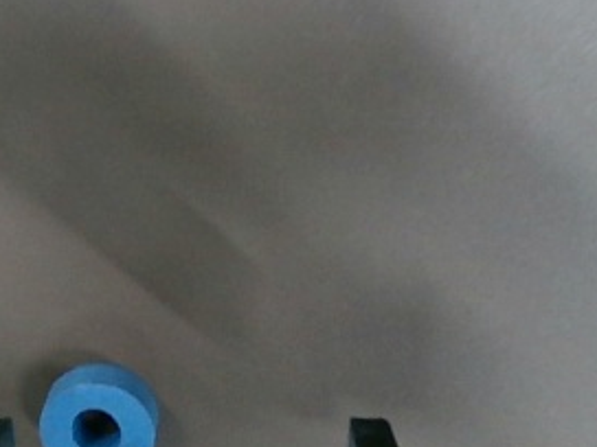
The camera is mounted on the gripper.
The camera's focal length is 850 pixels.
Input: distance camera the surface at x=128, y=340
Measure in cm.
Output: 19.0
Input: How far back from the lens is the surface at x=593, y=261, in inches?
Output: 7.4
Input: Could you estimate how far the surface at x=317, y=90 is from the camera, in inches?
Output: 6.7
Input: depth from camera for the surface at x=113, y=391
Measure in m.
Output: 0.188
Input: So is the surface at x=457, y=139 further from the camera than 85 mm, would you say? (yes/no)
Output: yes
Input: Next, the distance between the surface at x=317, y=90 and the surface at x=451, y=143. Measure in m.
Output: 0.030
